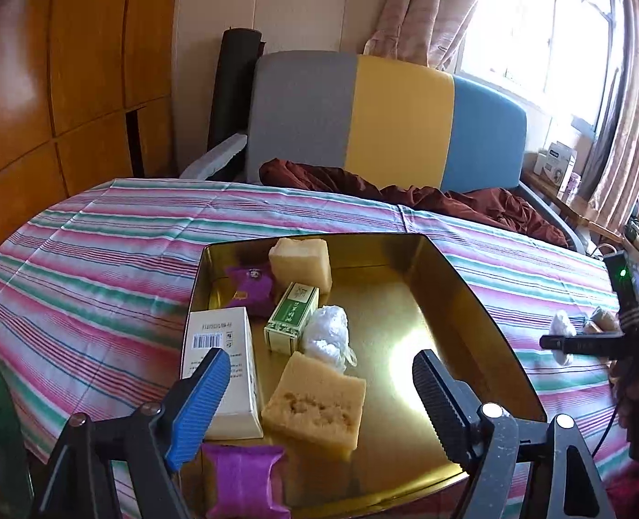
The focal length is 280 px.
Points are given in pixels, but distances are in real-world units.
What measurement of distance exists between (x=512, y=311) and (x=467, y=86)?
0.950 metres

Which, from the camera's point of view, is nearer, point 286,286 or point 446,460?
point 446,460

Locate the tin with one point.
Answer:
(459, 321)

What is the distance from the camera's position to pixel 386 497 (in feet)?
0.501

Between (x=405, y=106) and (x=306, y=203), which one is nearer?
(x=306, y=203)

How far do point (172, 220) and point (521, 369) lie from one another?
0.530m

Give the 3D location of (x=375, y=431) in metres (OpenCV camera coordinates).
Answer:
(0.047, 0.143, 0.200)

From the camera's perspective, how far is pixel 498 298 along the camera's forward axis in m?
0.346

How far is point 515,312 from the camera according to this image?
0.326 metres

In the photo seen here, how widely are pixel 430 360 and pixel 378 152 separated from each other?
979mm

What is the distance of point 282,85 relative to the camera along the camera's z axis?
0.894m

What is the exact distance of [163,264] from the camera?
0.347m

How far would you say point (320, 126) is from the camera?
942 mm

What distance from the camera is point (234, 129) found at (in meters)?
1.035

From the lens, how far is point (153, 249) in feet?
1.218

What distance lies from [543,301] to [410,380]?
1.026 feet

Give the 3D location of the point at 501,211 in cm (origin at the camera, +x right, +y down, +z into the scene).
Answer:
(48.7, -13.4, 63.5)

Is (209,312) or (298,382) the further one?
(209,312)
